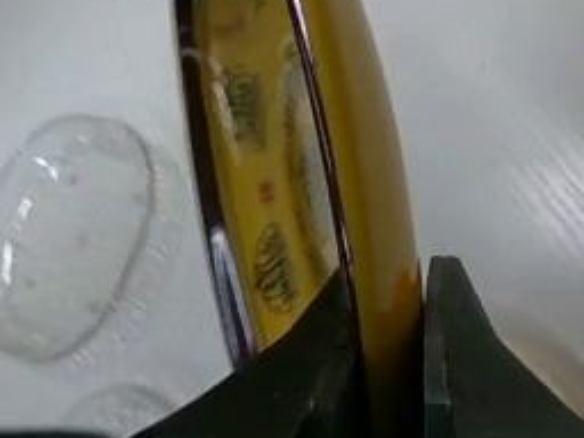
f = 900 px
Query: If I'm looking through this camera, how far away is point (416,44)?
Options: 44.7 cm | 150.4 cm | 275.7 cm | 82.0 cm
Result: 44.7 cm
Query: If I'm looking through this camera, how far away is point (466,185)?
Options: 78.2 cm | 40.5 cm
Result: 40.5 cm
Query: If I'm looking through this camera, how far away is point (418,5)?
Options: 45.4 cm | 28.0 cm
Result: 45.4 cm
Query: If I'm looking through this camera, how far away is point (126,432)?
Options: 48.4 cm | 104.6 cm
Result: 48.4 cm
